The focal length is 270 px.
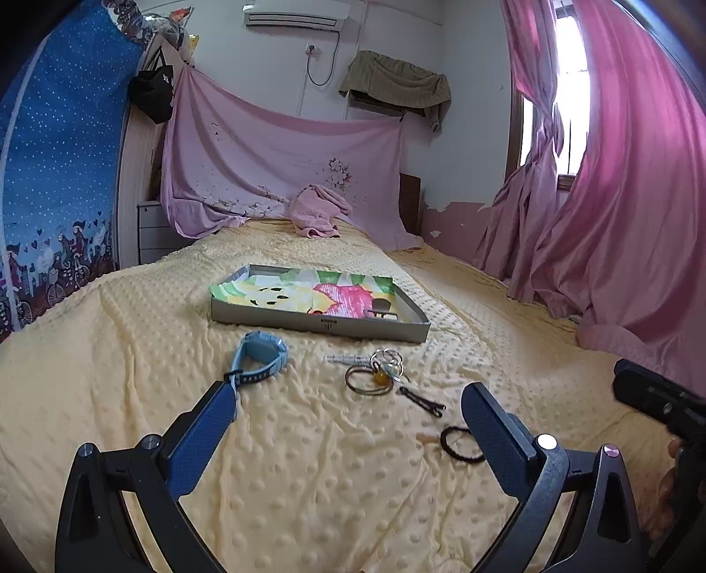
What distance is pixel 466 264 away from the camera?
1.30 m

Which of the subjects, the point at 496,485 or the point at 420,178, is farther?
the point at 420,178

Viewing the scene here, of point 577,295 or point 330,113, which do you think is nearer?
point 577,295

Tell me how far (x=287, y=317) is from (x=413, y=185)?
1.88m

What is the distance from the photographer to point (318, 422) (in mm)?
240

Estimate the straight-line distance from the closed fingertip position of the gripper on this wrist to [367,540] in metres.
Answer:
0.13

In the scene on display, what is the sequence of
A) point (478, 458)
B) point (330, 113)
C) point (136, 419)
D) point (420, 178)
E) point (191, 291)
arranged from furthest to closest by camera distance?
point (420, 178) > point (330, 113) > point (191, 291) > point (478, 458) > point (136, 419)

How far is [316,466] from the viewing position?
0.19 metres

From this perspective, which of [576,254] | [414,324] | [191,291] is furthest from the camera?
[576,254]

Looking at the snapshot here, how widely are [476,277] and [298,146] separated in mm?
1410

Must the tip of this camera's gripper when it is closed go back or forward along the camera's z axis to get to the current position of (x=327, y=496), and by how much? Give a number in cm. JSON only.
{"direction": "forward", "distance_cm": 3.8}

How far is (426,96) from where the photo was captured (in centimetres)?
154.2

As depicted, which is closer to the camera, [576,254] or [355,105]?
[576,254]

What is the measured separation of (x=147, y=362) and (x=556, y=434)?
53.1 centimetres

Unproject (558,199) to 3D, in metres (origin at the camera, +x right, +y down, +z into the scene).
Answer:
(0.884, -0.456, 0.823)

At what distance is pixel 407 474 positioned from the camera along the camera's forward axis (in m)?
0.19

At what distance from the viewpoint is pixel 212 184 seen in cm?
132.4

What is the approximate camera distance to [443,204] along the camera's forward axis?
1.73 meters

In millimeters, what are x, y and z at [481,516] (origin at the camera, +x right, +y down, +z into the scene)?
(107, 170, 151)

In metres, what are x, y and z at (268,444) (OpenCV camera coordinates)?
(-0.068, 0.117, 0.204)

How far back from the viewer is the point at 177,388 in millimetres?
231

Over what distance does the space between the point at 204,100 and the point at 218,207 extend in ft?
2.95

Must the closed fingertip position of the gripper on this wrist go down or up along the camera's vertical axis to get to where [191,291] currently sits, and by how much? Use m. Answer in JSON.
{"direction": "up", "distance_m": 0.065}

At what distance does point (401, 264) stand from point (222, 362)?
1118mm

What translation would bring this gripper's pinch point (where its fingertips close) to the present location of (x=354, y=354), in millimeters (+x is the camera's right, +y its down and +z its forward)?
(7, 28, 231)

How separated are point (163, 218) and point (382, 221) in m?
1.41

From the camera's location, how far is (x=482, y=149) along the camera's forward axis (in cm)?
127.2
